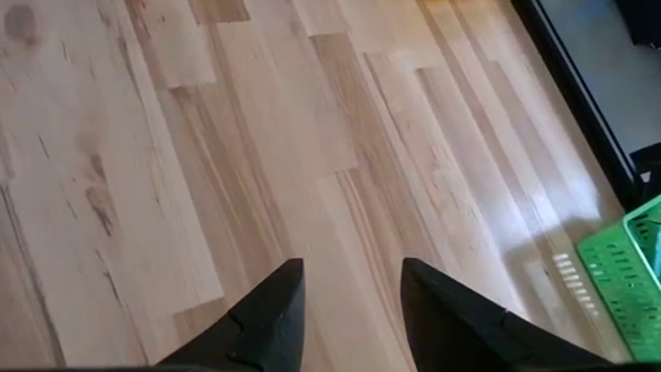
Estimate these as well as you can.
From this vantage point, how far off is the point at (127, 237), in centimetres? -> 24.2
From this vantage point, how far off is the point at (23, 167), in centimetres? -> 23.3
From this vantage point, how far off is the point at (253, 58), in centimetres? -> 32.3
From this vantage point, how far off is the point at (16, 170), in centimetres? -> 23.1
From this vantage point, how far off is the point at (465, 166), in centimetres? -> 37.1
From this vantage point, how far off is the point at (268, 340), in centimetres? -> 6.4
